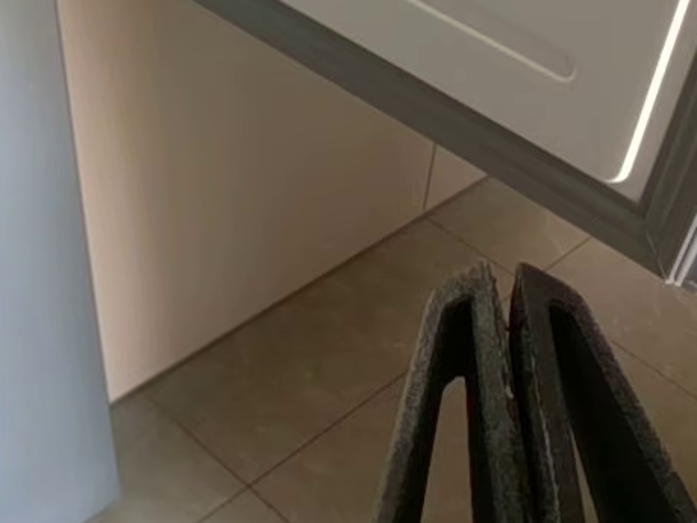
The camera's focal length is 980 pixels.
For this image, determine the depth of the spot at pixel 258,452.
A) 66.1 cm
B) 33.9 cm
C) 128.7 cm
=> C
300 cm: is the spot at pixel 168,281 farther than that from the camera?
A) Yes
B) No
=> B
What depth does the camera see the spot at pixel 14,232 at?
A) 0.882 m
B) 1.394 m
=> A
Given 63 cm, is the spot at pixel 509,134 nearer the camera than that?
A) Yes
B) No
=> A
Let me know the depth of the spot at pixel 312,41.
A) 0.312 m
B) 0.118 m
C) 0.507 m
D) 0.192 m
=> C
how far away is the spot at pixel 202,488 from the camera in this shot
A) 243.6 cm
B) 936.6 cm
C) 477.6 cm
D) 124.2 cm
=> D
